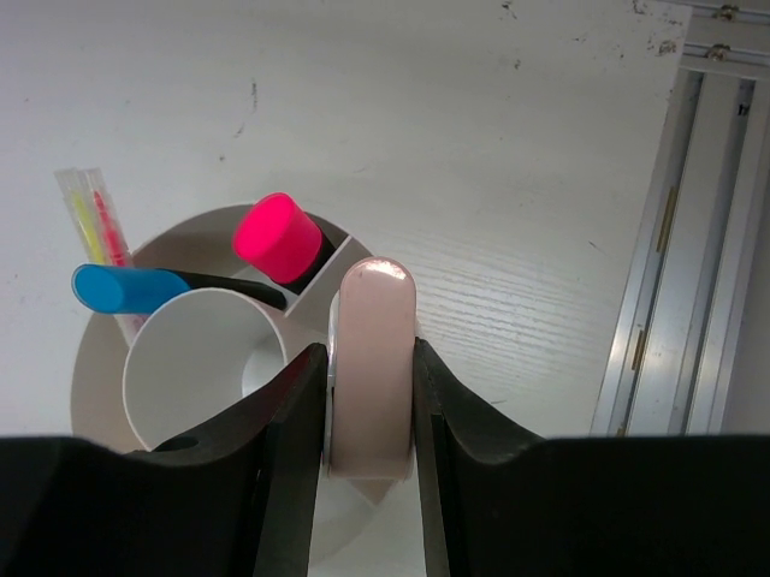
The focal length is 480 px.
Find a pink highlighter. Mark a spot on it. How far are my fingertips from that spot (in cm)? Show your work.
Where the fingertips would meet: pixel (370, 353), depth ≈ 14.9 cm
Pink highlighter: pixel (277, 235), depth ≈ 14.8 cm
Ahead = object depth - fingertip depth = 14.8 - 14.9 = -0.1 cm
Right of the fingertips ≈ -2.9 cm
Down from the fingertips ≈ -3.7 cm
Straight-line distance = √(ahead² + right² + down²) = √((-0.1)² + (-2.9)² + (-3.7)²) = 4.7 cm
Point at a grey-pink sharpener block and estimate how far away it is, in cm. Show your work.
Pixel: (371, 361)
Edge pixels: (367, 478), (374, 257)
Span in pixels = √((374 - 367)² + (478 - 257)²) = 221 px
Real span ≈ 6.1 cm
Depth = focal length × real span / span in pixels = 480 × 6.1 / 221 = 13.2 cm
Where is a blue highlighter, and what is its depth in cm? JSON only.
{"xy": [126, 289], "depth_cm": 16.6}
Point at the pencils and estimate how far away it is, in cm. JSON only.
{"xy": [90, 216], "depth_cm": 18.3}
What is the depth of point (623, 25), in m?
0.296
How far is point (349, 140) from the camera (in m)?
0.307
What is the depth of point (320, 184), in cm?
30.3
